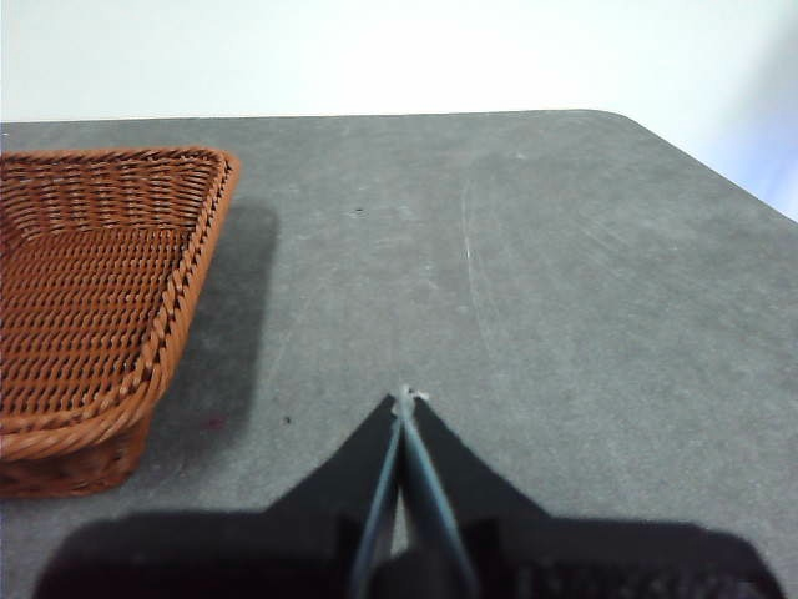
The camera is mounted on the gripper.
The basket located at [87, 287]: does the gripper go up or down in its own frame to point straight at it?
down
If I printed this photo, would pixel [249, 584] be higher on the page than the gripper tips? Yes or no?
no
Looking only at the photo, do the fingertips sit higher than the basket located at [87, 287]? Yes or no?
no
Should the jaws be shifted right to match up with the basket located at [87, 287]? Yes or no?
no
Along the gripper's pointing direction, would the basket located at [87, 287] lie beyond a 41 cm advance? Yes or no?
no
